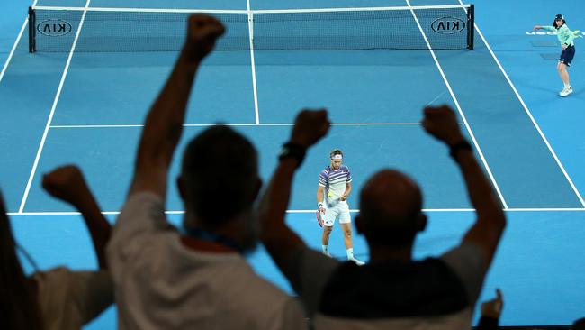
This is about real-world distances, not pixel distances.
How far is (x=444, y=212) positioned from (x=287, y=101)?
593cm

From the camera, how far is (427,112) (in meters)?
4.20

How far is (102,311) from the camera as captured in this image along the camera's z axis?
12.3 feet

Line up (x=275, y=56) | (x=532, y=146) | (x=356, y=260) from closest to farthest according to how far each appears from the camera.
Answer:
1. (x=356, y=260)
2. (x=532, y=146)
3. (x=275, y=56)

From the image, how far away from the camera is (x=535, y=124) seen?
22188 millimetres

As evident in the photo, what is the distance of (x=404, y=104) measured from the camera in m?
22.9

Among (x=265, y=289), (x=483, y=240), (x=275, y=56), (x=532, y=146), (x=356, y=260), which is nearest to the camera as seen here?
(x=265, y=289)

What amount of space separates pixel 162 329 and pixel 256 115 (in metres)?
19.1

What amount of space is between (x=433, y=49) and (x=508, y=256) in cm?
1037

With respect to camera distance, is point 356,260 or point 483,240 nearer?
point 483,240

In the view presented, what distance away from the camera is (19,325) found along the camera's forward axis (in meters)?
3.19

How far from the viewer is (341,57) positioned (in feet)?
83.7

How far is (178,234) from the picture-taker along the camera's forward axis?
3.29 meters

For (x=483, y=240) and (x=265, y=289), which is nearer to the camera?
(x=265, y=289)

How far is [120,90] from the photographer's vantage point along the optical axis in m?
23.4

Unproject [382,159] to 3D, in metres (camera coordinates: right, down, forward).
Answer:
(1.91, -0.12, 20.27)

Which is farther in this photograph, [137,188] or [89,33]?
[89,33]

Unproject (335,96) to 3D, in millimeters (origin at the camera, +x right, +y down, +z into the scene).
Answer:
(1031, -1661, 23156)

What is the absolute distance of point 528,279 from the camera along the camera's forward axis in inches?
632

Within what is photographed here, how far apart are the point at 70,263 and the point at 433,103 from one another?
32.6 ft

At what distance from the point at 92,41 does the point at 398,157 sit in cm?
1020

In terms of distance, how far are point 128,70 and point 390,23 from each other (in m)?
7.90

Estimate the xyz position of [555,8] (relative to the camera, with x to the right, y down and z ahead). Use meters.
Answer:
(7.98, -4.73, 29.11)
